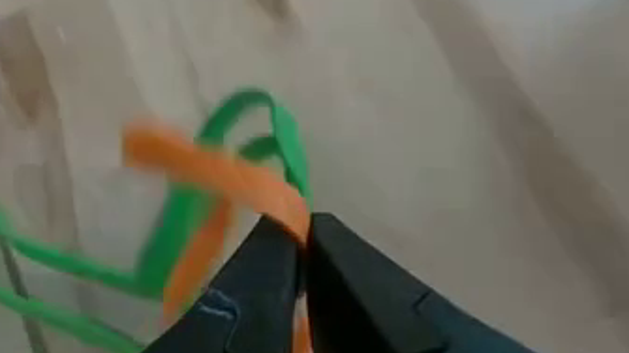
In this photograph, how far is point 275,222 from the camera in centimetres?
10.0

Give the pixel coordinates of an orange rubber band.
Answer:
[218,184]

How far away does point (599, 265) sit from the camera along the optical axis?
148 mm

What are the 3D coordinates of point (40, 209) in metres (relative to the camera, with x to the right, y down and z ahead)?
(-0.064, 0.008, 0.138)

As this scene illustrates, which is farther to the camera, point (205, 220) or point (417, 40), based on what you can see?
point (417, 40)

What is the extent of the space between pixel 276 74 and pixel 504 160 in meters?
0.059

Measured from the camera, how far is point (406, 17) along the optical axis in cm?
16.1

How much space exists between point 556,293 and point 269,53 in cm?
8.8

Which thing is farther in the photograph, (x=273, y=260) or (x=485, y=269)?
(x=485, y=269)

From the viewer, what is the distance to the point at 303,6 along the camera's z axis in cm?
15.9

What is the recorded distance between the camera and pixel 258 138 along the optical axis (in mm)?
148

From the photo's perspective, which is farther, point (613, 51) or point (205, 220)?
point (613, 51)

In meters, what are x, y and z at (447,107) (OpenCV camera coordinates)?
(0.033, -0.017, 0.155)

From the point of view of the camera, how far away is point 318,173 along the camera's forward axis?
0.147 metres

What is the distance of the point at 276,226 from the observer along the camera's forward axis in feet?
0.326

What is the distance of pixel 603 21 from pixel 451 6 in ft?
0.132

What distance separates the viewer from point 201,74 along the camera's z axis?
15.1 cm
